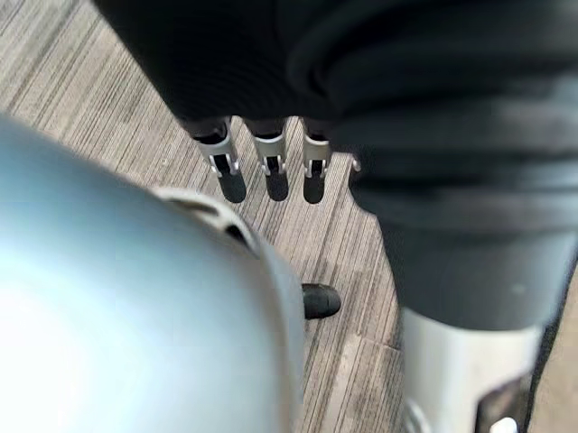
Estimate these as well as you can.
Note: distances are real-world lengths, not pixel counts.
Q1. Give me the direct distance from the point at x=82, y=129 to the point at x=69, y=229. A rough figure will do. Answer in a sentence.
A1. The segment joining the point at x=82, y=129 and the point at x=69, y=229 has a length of 65 centimetres.

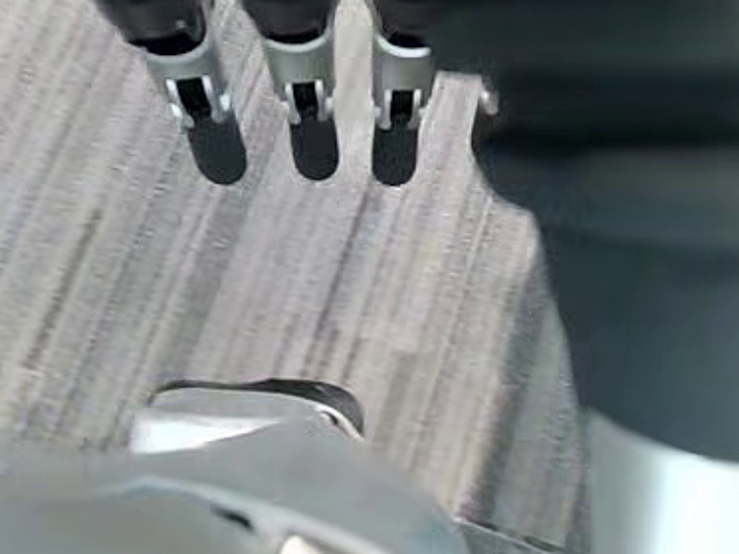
Q2. Give me the direct distance from the point at x=16, y=125 to the point at x=191, y=343. A rough figure will do. Answer in a sentence.
A2. The segment joining the point at x=16, y=125 and the point at x=191, y=343 has a length of 26 centimetres.

